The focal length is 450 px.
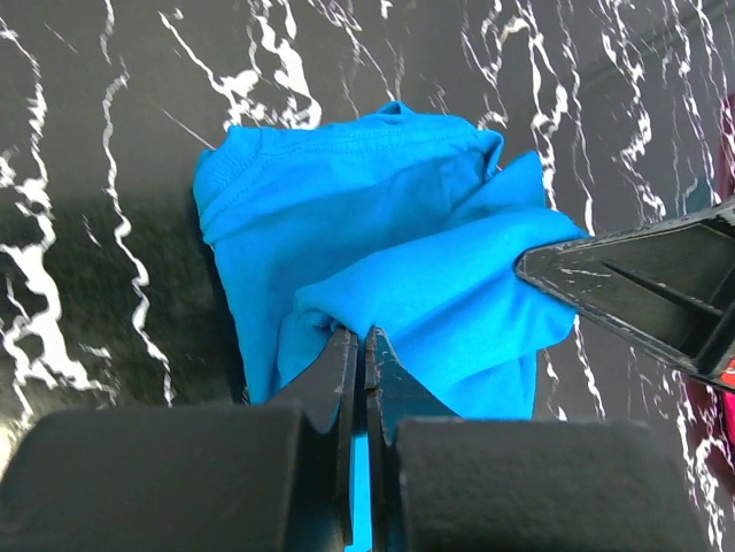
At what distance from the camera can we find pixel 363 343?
0.406 ft

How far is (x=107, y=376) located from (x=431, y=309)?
0.14 m

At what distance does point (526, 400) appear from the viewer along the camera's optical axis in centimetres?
24.1

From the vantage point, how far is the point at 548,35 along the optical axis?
1.141 feet

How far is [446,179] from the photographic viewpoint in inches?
9.19

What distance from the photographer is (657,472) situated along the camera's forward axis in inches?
1.21

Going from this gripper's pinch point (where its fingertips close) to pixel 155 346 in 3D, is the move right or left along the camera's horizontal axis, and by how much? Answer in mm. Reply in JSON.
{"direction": "left", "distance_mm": 96}

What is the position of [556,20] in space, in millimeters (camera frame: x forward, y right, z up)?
(355, 150, 208)

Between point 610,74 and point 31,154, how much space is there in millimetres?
418

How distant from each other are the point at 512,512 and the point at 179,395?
0.672ft

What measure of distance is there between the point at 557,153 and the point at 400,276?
22.4 cm

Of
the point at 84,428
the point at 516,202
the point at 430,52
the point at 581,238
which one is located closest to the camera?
the point at 84,428

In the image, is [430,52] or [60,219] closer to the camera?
[60,219]

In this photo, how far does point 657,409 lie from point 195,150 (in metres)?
0.39

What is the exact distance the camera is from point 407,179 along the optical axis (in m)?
0.23

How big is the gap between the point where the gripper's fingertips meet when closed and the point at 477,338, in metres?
0.07

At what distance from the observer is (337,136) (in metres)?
0.21

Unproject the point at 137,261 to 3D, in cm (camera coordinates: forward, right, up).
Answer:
(20.3, -10.6, 0.8)

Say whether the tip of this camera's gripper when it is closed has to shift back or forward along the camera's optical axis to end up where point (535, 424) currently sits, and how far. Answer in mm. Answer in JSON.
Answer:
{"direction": "back", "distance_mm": 116}

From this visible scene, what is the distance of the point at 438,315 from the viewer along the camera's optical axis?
19.3cm

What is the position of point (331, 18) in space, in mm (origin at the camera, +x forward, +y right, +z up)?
(262, -22, 154)

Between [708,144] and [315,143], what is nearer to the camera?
[315,143]

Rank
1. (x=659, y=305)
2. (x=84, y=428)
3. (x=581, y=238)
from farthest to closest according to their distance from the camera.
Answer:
1. (x=581, y=238)
2. (x=659, y=305)
3. (x=84, y=428)

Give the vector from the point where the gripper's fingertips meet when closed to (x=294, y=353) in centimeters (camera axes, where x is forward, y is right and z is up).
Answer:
(2.8, -2.8, -1.0)

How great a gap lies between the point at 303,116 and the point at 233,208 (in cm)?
8.2

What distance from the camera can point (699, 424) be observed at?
0.39m

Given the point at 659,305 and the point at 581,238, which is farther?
the point at 581,238
